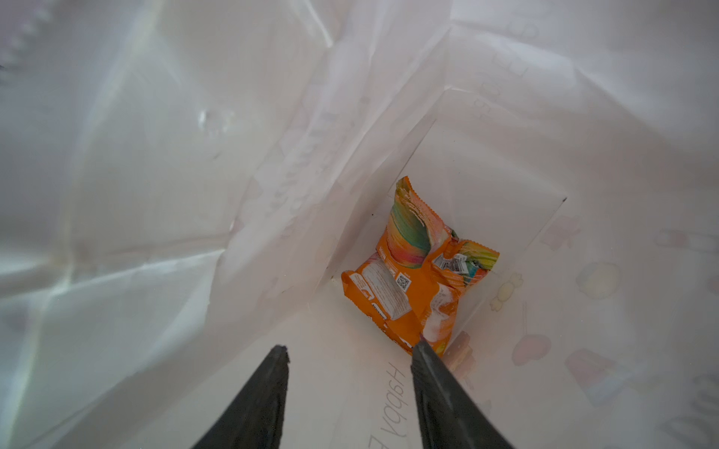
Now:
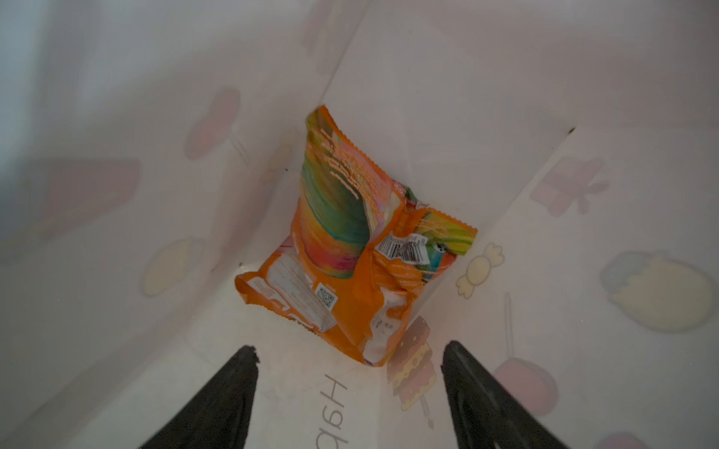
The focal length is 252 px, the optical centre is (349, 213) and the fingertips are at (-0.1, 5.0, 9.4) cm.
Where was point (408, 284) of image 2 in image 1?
[454, 283]
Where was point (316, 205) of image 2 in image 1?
[400, 226]
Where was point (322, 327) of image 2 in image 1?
[393, 316]
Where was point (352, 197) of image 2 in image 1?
[421, 224]
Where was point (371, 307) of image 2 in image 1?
[431, 290]
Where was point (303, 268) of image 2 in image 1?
[389, 265]
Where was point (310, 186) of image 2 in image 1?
[397, 216]
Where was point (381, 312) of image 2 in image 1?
[437, 298]
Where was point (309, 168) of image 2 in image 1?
[397, 207]
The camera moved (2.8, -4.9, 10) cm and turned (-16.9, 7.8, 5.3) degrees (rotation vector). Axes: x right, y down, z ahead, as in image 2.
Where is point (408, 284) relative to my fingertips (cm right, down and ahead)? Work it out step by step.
In image 1: (454, 283)
Lens distortion: small
Without the rotation = (454, 283) rotated by (16.9, -7.8, -5.3) degrees = (415, 198)
Disparity in y = 198 - 284 = -86 px
Pixels from centre = 198 - 213 = -15 px
Depth = (focal length * move down - pixels from centre * move ahead) / disparity = (252 * (-4.9) - (-15) * 10) / (-86) = (-1234.8 - (-150)) / (-86) = -1084.8 / (-86) = 12.6 cm
Right of the camera ≈ 3.0 cm
Down from the camera ≈ 3.3 cm
Offset = (right, down, depth) - fingertips = (3.0, 3.3, 12.6) - (-0.1, 5.0, 9.4) = (3.1, -1.7, 3.2) cm
Between the fingers? no
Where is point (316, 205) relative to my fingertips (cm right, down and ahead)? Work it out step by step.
In image 1: (400, 226)
Lens distortion: small, but non-square pixels can throw off triangulation
Depth ≈ 12.9 cm
Right of the camera = (x - centre x) * depth / focal length = (316 - 349) * 12.9 / 252 = -1.7 cm
Down from the camera = (y - centre y) * depth / focal length = (205 - 213) * 12.9 / 252 = -0.4 cm
Offset = (right, down, depth) - fingertips = (-1.7, -0.4, 12.9) - (-0.1, 5.0, 9.4) = (-1.6, -5.4, 3.5) cm
Between the fingers? no
